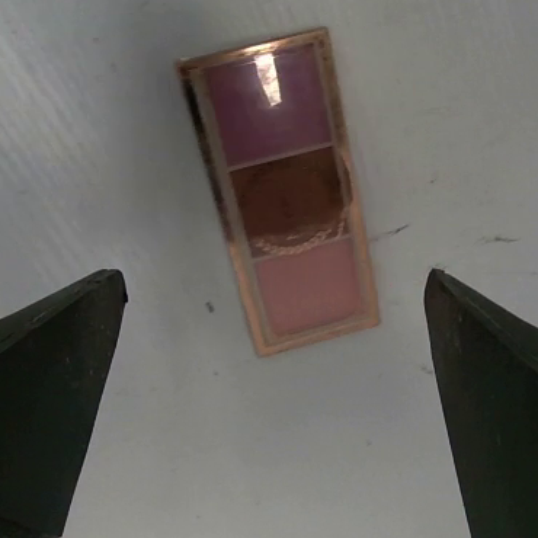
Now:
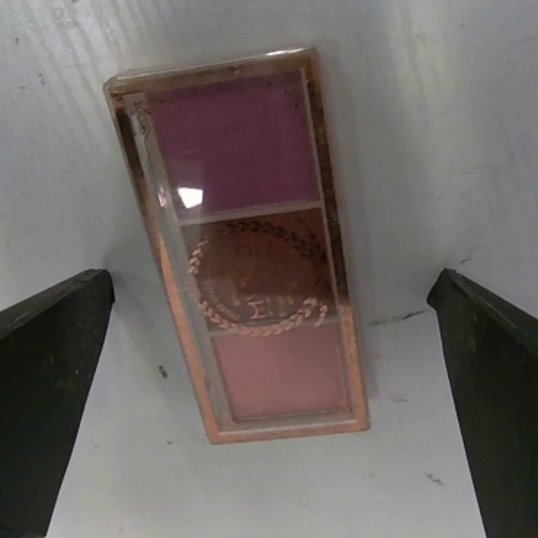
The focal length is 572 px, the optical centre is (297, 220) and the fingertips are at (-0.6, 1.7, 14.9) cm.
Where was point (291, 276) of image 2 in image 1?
[315, 201]
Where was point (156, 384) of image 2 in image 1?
[204, 320]
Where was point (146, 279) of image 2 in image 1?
[201, 223]
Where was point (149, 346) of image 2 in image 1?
[199, 286]
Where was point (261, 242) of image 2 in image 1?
[291, 176]
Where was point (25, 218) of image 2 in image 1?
[100, 184]
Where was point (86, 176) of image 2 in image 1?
[152, 144]
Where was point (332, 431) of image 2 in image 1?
[353, 329]
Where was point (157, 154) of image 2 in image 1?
[213, 115]
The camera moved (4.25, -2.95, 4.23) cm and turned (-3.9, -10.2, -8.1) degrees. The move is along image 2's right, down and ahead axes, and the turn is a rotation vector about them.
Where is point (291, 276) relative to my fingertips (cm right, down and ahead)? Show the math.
Same point in image 1: (315, 201)
Lens distortion: small
With the camera's turn undone = (315, 201) rotated by (3.9, 10.2, 8.1) degrees = (424, 171)
Shift in x = 424 - 291 = 133 px
Pixels from centre = 424 - 297 = 127 px
Depth = (focal length · move right - pixels from centre · move ahead) / shift = (572 · 4.25 - 127 · 4.23) / 133 = (2431 - 537.21) / 133 = 1893.79 / 133 = 14.2 cm
Right of the camera = (x - centre x) · depth / focal length = (291 - 297) · 14.2 / 572 = -0.1 cm
Down from the camera = (y - centre y) · depth / focal length = (276 - 220) · 14.2 / 572 = 1.4 cm
Offset = (right, down, depth) - fingertips = (-0.1, 1.4, 14.2) - (-0.6, 1.7, 14.9) = (0.5, -0.3, -0.7) cm
Is that point where the fingertips would close? yes
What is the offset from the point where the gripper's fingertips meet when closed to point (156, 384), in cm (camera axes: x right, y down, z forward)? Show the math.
Same point in image 1: (204, 320)
Lens distortion: small
With the camera's turn undone = (204, 320) rotated by (3.9, 10.2, 8.1) degrees = (297, 273)
Shift in x = 297 - 156 = 141 px
Pixels from centre = 297 - 297 = 0 px
Depth = (focal length · move right - pixels from centre · move ahead) / shift = (572 · 4.25 - 0 · 4.23) / 141 = (2431 - 0) / 141 = 2431 / 141 = 17.2 cm
Right of the camera = (x - centre x) · depth / focal length = (156 - 297) · 17.2 / 572 = -4.2 cm
Down from the camera = (y - centre y) · depth / focal length = (384 - 220) · 17.2 / 572 = 4.9 cm
Offset = (right, down, depth) - fingertips = (-4.2, 4.9, 17.2) - (-0.6, 1.7, 14.9) = (-3.6, 3.2, 2.3) cm
Is that point where the fingertips would close? no
